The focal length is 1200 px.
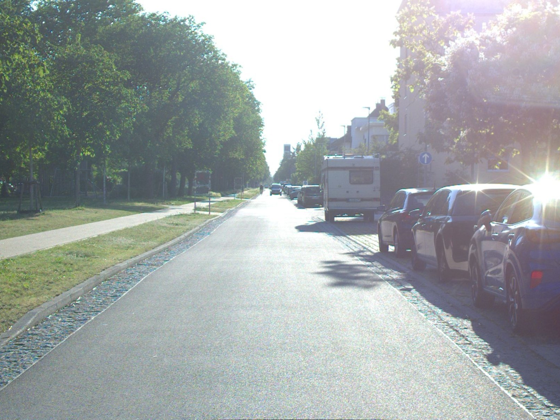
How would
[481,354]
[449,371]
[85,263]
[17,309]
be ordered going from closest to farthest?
[449,371] < [481,354] < [17,309] < [85,263]

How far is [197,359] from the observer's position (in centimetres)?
1025

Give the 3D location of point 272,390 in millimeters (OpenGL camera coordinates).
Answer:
(-57, -1325, -8863)

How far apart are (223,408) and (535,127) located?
2748 centimetres

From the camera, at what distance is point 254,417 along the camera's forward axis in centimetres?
791

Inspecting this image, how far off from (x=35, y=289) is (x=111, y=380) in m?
7.17

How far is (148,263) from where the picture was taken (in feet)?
74.6

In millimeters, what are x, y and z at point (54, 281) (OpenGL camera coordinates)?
(-3228, -1020, -17193)

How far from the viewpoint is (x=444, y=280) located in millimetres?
18541

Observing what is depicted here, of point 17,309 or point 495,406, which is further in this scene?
point 17,309

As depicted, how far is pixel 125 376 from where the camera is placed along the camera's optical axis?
9.61m

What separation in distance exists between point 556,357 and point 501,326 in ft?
7.31

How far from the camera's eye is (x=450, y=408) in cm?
829

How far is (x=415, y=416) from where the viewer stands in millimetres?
8001

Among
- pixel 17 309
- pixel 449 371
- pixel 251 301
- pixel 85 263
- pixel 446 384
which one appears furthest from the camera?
pixel 85 263

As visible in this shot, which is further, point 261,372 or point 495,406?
point 261,372

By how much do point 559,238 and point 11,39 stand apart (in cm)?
1565

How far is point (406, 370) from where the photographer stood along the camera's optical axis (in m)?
9.96

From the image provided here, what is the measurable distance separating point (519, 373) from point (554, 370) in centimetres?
34

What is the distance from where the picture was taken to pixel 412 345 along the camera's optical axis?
451 inches

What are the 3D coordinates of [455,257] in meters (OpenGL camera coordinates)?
(2.60, -0.69, -17.69)

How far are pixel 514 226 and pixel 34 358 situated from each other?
5.50 meters
